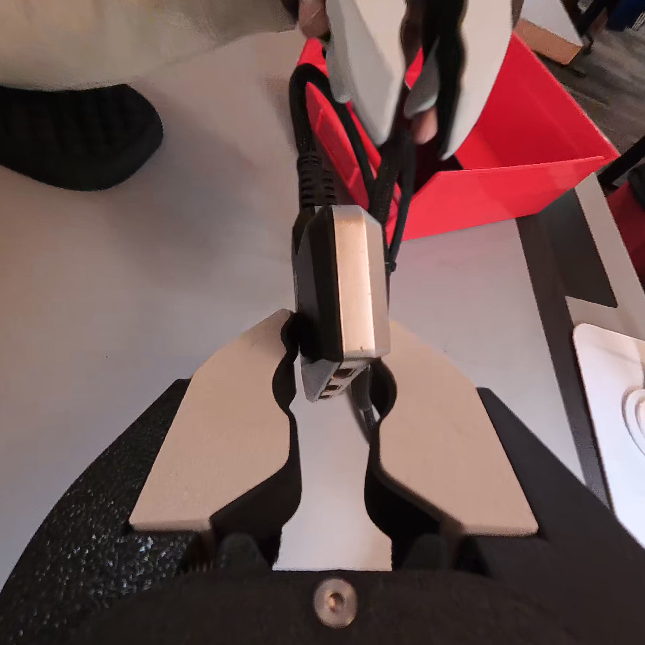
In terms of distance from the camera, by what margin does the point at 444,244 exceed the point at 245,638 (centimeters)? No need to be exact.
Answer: 37 centimeters
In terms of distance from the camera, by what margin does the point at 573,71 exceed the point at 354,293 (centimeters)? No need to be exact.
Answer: 281 centimeters
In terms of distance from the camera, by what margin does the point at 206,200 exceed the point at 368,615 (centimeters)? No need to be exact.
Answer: 30 centimeters
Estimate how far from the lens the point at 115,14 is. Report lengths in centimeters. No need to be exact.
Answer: 25 centimeters
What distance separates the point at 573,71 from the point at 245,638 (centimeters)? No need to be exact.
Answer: 397 centimeters
